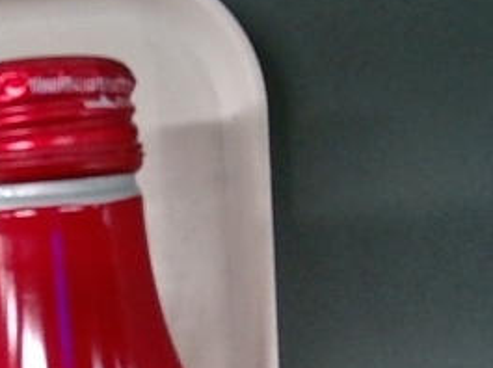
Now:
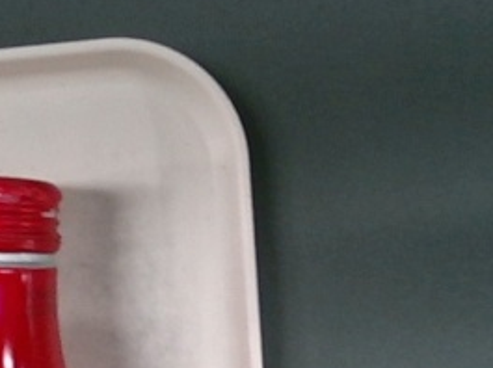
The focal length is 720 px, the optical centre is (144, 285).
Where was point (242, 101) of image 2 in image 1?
[260, 38]
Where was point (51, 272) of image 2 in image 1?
moved
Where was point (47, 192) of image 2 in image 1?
moved
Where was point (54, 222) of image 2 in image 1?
moved
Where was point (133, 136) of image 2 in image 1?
hidden
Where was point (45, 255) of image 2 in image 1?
moved
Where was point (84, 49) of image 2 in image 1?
out of view
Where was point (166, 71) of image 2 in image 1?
out of view
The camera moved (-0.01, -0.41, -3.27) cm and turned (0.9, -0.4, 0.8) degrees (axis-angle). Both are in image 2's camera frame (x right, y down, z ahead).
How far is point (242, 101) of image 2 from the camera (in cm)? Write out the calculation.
Same point in image 1: (260, 38)
Lens distortion: small
Corrected for the turn = (260, 38) rotated by (-0.9, 0.4, -0.8) degrees = (261, 49)
Parallax in y = 49 - 101 = -52 px
Pixels from centre = 49 - 285 = -236 px
Depth = (focal length * move down - pixels from centre * move ahead) / parallax = (720 * (-0.41) - (-236) * (-3.27)) / (-52) = (-295.2 - 771.72) / (-52) = -1066.92 / (-52) = 20.5 cm
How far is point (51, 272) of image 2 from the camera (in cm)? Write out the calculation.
Same point in image 1: it moved, so can't triangulate
Depth by eye: about 17.6 cm
